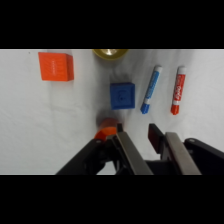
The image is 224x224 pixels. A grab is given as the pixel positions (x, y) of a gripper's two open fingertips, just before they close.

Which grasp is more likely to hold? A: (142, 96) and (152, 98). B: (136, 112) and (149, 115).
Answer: A

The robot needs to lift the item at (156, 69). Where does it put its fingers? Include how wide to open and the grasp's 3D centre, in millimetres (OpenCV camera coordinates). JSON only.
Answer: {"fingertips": [[142, 89], [155, 92]], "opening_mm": 37, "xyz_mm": [100, -60, 327]}

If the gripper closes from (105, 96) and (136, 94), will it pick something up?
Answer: Yes

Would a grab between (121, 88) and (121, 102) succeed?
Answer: No

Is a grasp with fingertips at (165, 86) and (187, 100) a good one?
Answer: Yes

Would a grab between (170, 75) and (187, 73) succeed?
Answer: No

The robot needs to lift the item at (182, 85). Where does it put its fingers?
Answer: [[170, 91], [184, 91]]

